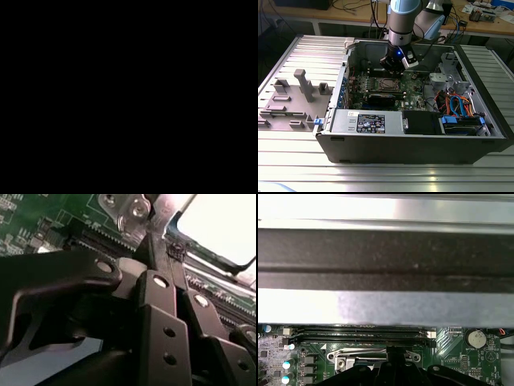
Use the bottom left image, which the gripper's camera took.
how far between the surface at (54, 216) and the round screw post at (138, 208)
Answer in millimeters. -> 39mm
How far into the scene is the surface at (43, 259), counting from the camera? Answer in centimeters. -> 9.9cm
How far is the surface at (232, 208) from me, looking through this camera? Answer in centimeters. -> 14.9cm
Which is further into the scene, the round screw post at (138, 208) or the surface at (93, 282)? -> the round screw post at (138, 208)
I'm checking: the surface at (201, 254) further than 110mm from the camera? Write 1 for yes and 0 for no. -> 1
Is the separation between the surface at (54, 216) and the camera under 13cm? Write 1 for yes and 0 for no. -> 0
